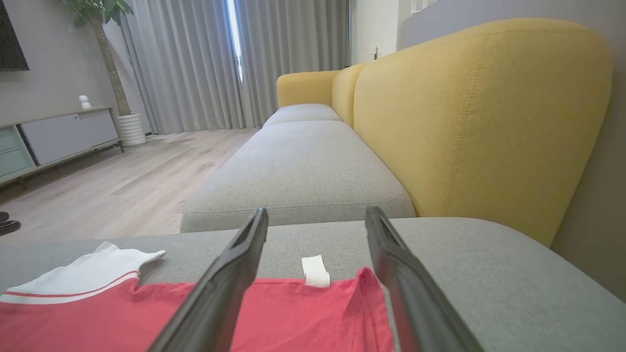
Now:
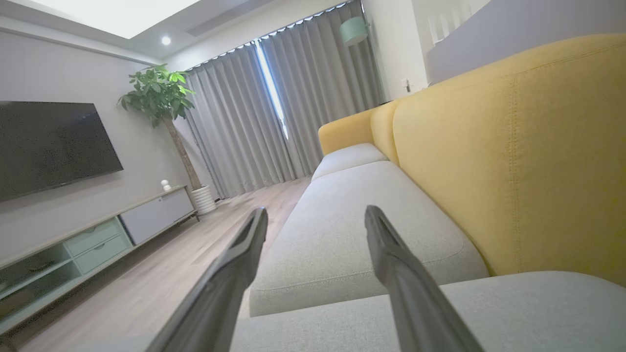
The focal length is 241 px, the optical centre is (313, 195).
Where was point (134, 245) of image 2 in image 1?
[37, 165]
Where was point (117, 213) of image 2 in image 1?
[17, 122]
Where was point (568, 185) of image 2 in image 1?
[502, 147]
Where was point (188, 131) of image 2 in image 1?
[121, 42]
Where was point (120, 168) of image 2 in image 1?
[25, 67]
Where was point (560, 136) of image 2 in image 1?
[509, 100]
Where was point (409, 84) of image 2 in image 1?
[377, 52]
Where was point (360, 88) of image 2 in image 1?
[329, 46]
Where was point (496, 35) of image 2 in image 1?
[470, 14]
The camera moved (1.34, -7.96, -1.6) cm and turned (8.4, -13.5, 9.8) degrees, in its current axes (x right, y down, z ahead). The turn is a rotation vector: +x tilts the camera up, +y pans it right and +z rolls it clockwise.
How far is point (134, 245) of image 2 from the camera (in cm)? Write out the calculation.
Same point in image 1: (37, 165)
Lens distortion: too large to triangulate
Depth by eye ≈ 212.2 cm
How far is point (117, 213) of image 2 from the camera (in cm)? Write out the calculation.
Same point in image 1: (17, 122)
Lens distortion: too large to triangulate
Depth by eye ≈ 204.5 cm
